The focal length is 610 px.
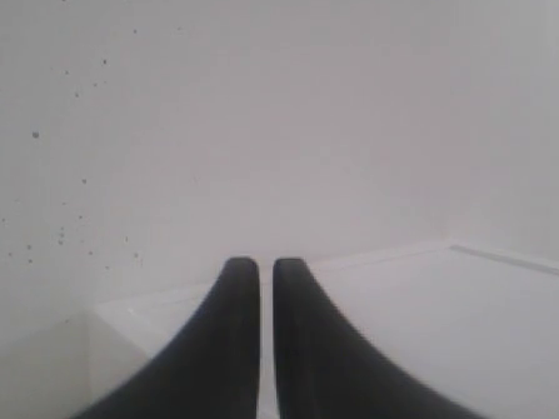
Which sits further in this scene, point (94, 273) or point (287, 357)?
point (94, 273)

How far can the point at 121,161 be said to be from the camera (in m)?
0.360

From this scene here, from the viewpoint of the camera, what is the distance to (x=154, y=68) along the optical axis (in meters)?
0.361

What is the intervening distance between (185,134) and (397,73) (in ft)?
0.600

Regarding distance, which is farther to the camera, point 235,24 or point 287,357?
point 235,24

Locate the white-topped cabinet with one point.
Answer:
(470,324)

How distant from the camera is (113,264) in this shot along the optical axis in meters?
0.367

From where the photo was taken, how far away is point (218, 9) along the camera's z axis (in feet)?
1.240

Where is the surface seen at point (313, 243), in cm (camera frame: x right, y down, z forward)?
(2.4, 2.4, 44.9)

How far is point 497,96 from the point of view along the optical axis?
0.541 m

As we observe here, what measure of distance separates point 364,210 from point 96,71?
0.226 m

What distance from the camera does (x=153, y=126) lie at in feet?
1.203

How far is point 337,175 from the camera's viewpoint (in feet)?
1.478

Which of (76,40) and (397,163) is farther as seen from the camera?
(397,163)

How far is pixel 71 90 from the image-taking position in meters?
0.338

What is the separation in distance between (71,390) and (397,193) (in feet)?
0.893

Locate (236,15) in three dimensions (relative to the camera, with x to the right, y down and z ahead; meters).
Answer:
(-0.027, -0.124, 0.386)

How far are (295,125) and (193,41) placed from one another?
0.094m
